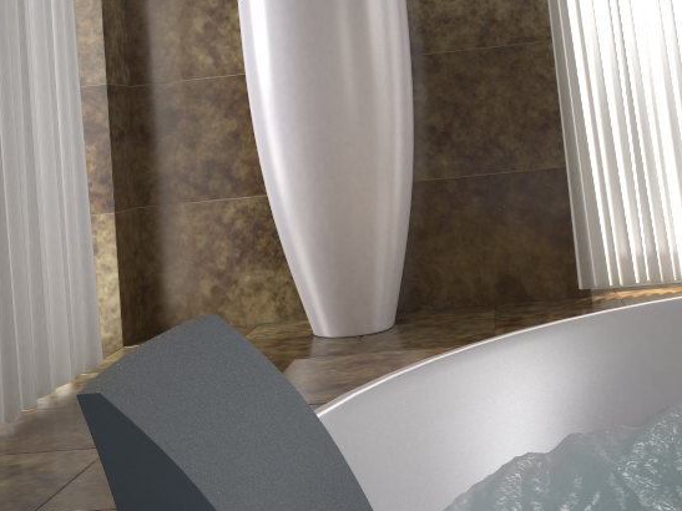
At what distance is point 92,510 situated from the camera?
1711 mm

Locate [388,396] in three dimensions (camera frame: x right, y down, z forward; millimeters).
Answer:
(55, 156, 1325)

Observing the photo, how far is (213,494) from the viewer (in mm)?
823

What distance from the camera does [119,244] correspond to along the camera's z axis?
3.08 metres

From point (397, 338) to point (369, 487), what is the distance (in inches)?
62.6

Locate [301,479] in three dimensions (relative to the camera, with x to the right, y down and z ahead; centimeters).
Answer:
(-3, 19, 101)

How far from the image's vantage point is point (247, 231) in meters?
3.21

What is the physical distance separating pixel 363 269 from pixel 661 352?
127 cm

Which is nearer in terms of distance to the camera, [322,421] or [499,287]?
[322,421]

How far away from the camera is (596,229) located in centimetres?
300

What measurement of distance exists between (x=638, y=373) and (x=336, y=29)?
4.50ft

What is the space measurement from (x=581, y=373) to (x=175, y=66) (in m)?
1.97

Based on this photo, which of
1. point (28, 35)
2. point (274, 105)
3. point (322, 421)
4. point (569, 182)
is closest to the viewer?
point (322, 421)

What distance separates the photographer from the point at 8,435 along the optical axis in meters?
2.22

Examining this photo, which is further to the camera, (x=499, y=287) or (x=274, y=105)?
(x=499, y=287)

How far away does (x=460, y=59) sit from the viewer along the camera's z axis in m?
3.07

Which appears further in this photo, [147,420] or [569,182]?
[569,182]

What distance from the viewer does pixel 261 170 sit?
3183 mm

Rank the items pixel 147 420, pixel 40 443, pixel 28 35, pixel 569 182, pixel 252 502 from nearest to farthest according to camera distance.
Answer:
pixel 147 420, pixel 252 502, pixel 40 443, pixel 28 35, pixel 569 182

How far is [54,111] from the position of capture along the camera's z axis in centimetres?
253

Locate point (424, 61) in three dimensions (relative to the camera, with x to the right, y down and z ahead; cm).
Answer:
(24, -55, 308)

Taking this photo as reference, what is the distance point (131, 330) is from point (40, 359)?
0.75m

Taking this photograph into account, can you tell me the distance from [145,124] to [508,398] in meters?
2.01
